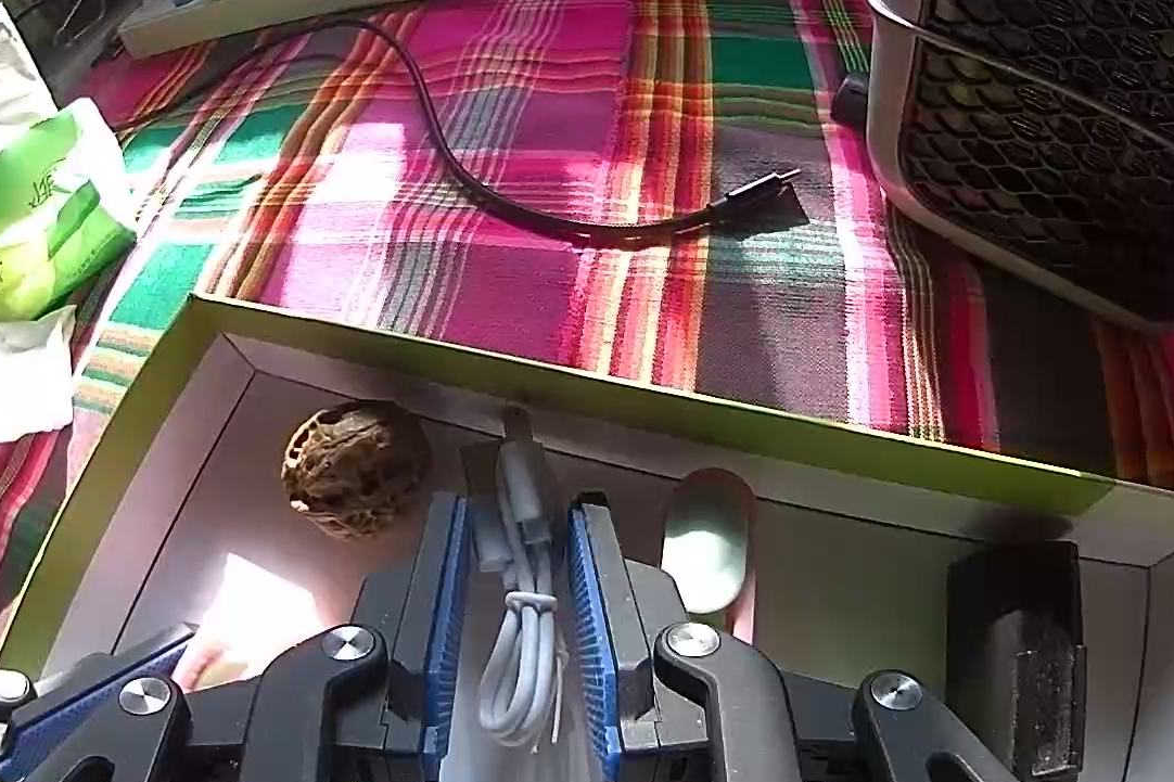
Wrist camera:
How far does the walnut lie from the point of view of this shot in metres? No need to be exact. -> About 0.12 m
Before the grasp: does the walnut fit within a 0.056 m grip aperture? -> Yep
